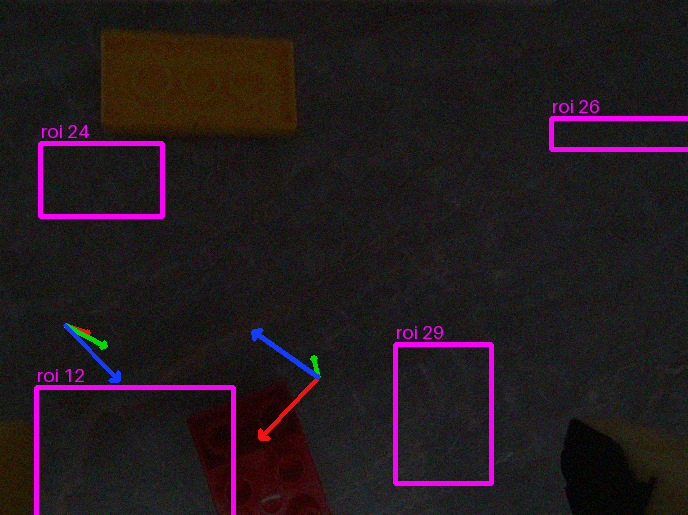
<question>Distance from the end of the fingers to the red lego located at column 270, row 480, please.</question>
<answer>7.2 cm</answer>
